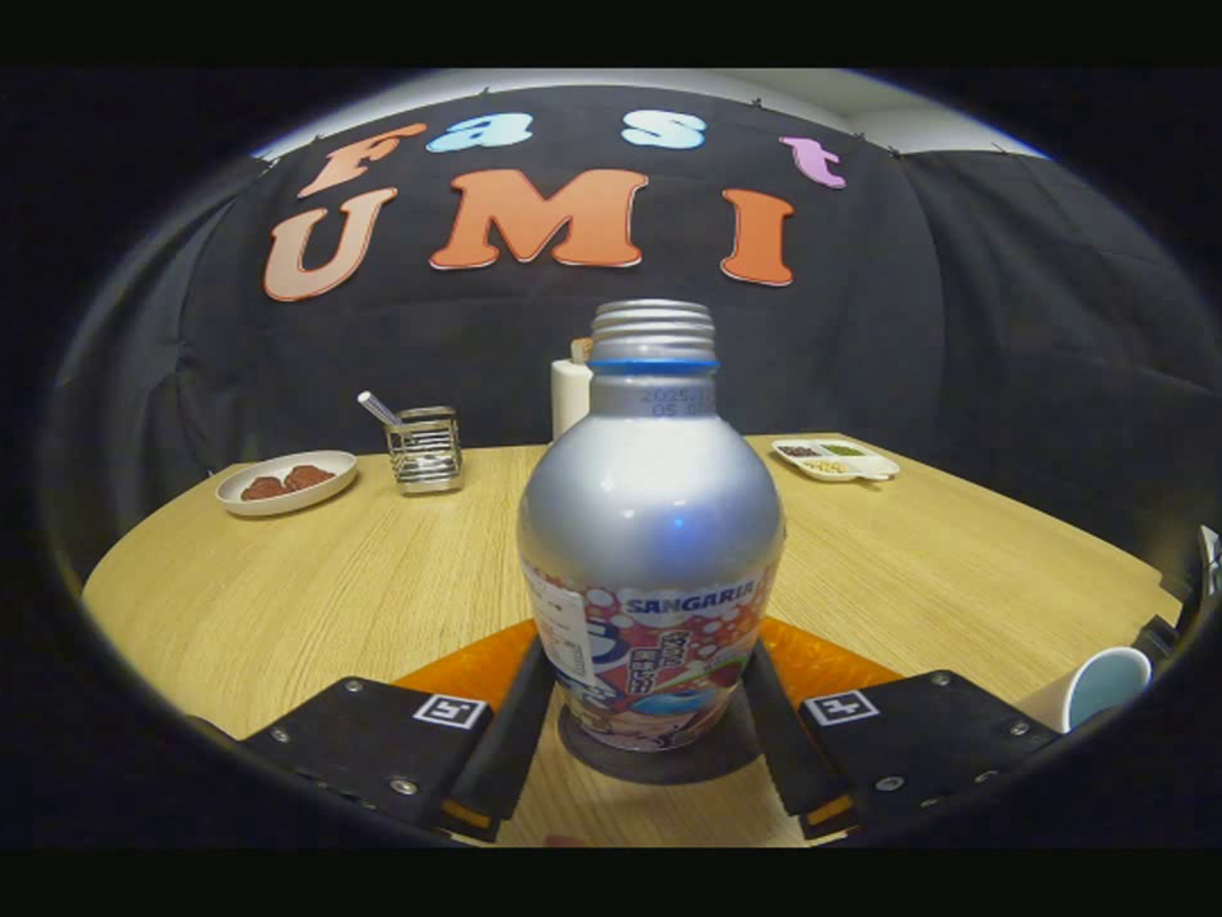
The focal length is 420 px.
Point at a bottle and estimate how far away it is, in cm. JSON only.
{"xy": [649, 513], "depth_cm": 8.1}
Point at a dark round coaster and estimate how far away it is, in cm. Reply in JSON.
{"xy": [717, 755], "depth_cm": 11.6}
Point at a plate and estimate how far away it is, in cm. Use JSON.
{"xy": [337, 462], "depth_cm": 42.8}
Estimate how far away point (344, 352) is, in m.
0.525
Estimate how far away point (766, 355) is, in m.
0.644
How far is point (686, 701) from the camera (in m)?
0.100
